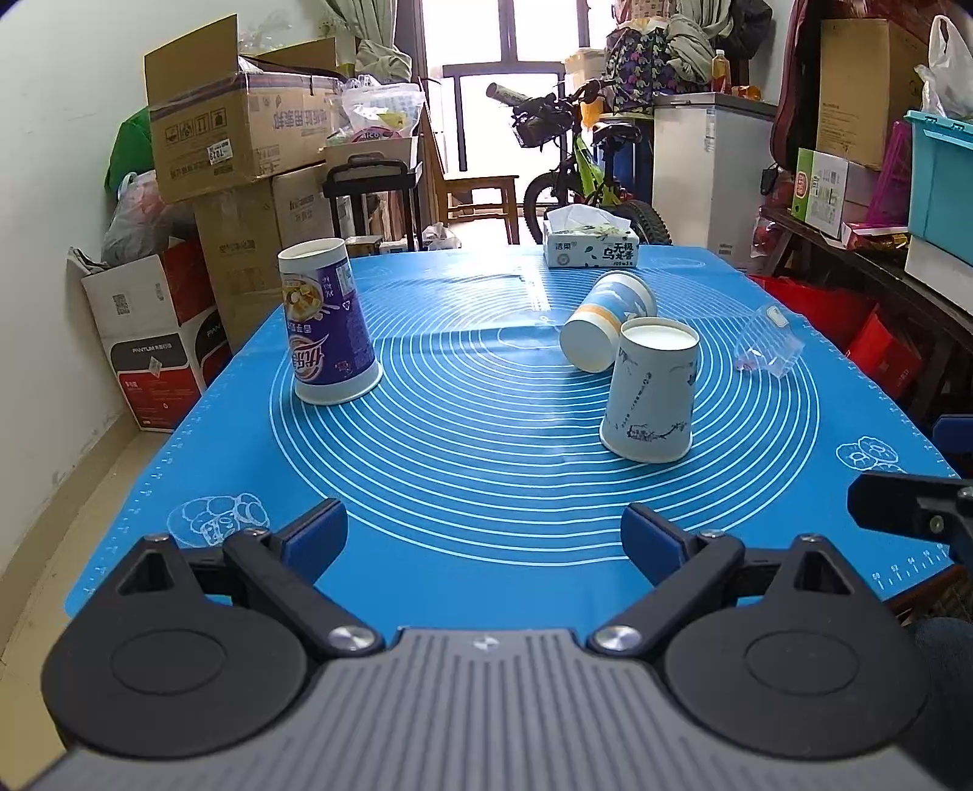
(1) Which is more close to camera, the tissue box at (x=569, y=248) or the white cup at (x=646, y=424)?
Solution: white cup
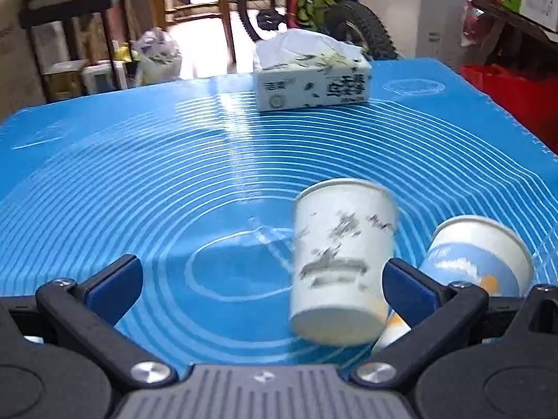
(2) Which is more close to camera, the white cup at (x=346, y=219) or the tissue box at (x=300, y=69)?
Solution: white cup
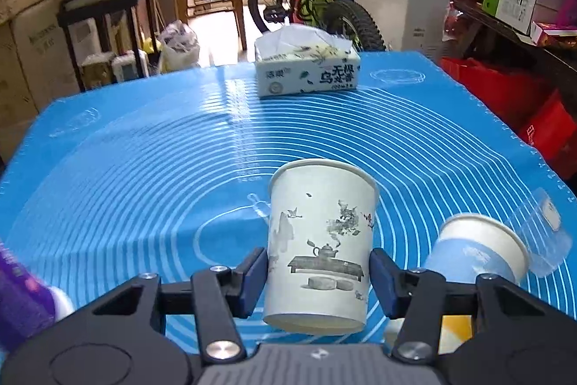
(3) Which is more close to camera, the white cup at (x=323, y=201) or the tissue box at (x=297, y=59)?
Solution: white cup
